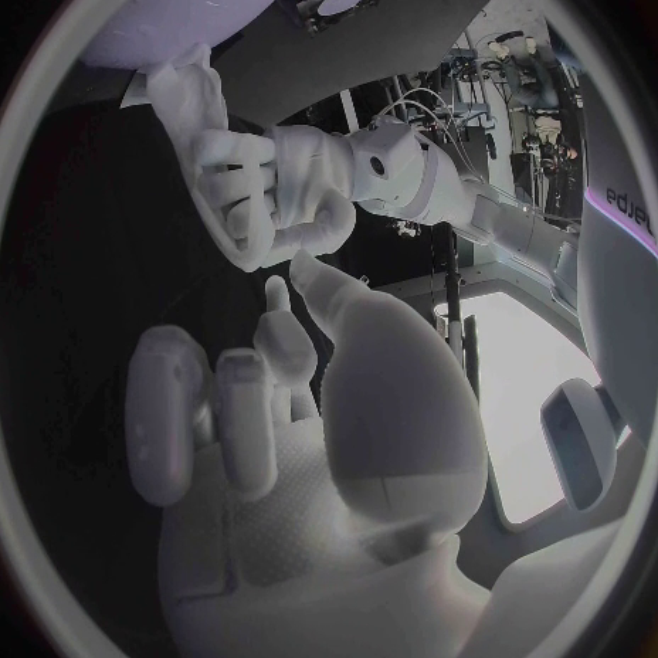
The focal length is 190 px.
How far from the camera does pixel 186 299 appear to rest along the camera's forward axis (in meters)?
0.501

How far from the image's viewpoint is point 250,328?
30.44 inches

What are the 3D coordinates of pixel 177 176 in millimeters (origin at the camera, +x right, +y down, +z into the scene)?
(-516, -425, 452)

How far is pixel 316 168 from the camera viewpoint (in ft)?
0.514

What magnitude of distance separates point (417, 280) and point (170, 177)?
283.2 cm

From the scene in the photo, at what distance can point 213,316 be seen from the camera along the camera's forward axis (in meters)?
0.602

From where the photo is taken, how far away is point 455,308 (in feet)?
1.797

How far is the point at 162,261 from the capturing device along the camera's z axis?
1.387 ft

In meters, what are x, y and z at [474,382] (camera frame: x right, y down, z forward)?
(0.406, 0.117, 0.437)

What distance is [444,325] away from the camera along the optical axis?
551 mm

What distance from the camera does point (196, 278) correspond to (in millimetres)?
540

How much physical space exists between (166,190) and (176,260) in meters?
0.199

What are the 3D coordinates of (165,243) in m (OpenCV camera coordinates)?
(-0.495, -0.212, 0.429)

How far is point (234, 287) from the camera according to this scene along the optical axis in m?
0.712
